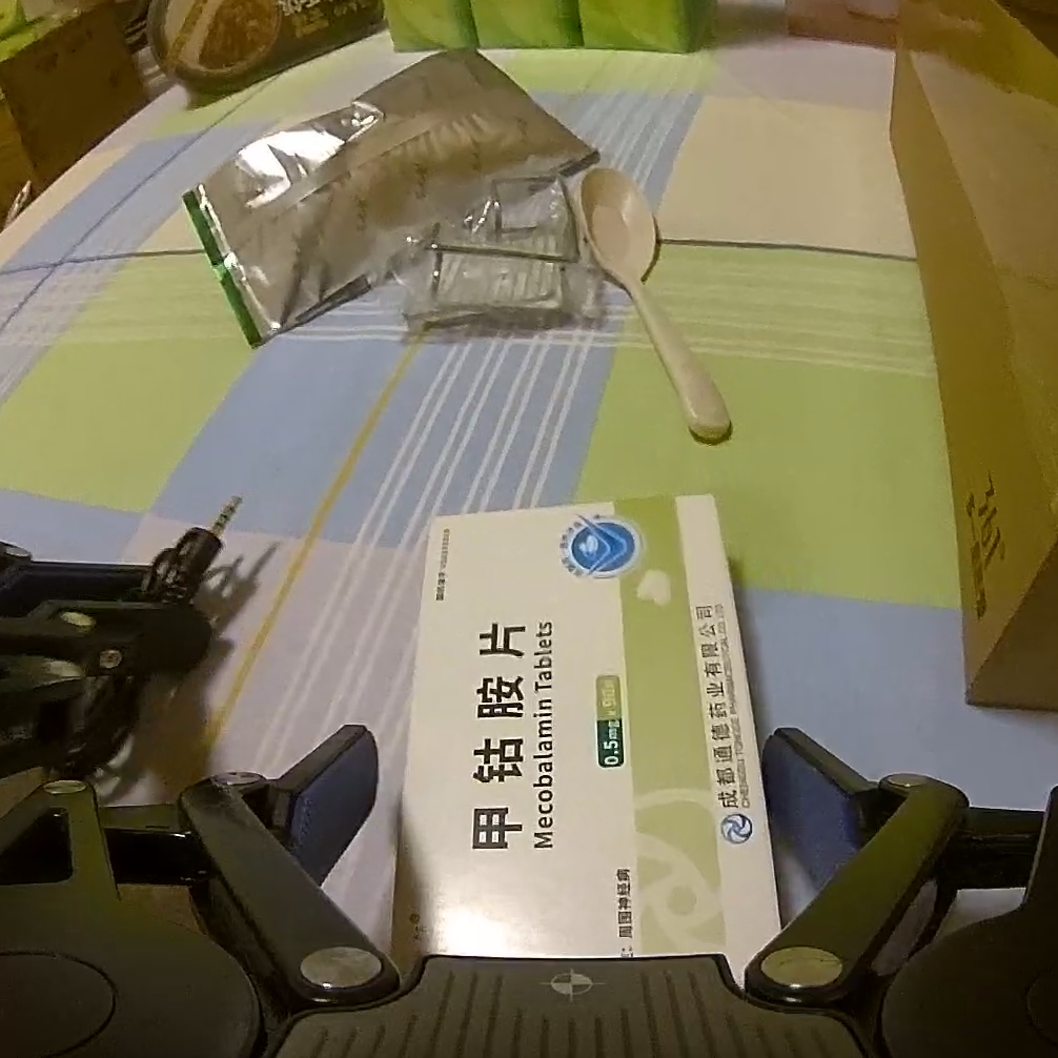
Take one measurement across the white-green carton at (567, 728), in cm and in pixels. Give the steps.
Actual span ≈ 6.0 cm
Edge pixels: (410, 720), (758, 739)
Span in the image = sqrt((758 - 410)^2 + (739 - 720)^2) = 349 px
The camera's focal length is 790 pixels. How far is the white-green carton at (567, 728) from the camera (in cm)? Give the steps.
Distance from the camera = focal length * actual span / span in the image = 790 * 6.0 / 349 = 13.6 cm
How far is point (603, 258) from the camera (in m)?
0.30
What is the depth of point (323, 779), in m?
0.11
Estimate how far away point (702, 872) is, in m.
0.11
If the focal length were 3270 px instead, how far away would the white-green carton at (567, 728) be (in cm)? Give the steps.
Distance from the camera = focal length * actual span / span in the image = 3270 * 6.0 / 349 = 56.2 cm
